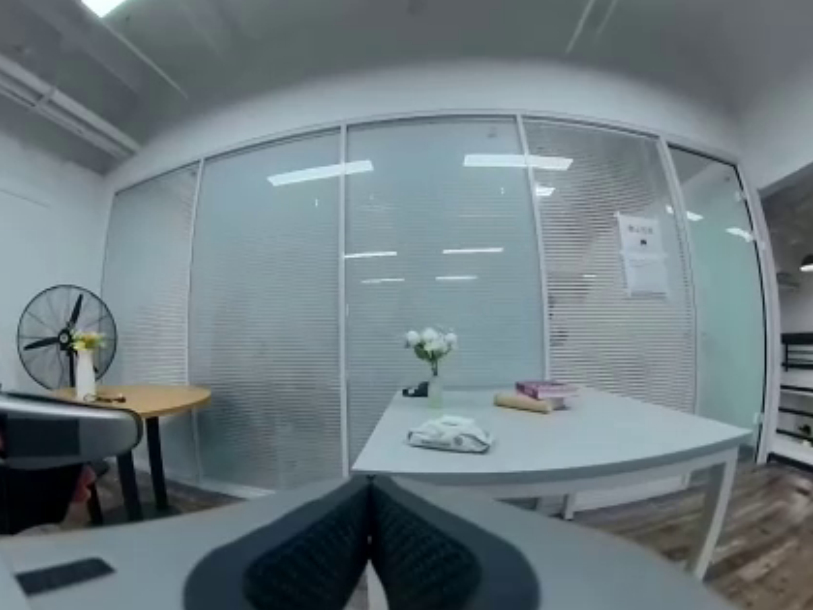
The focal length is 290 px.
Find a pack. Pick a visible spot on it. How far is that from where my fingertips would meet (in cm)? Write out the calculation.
Where the fingertips would meet: pixel (352, 474), depth ~ 10.7 cm
Pack: pixel (446, 436), depth ~ 63.5 cm
Forward = object depth - fingertip depth = 63.5 - 10.7 = 52.8 cm
Right of the fingertips ~ 17.8 cm
Down from the fingertips ~ 17.5 cm
Distance = sqrt(forward**2 + right**2 + down**2) = sqrt(52.8**2 + 17.8**2 + 17.5**2) = 58.4 cm
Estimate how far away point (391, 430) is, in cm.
81.1
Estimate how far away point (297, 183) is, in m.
1.735
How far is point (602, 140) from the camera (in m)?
1.412
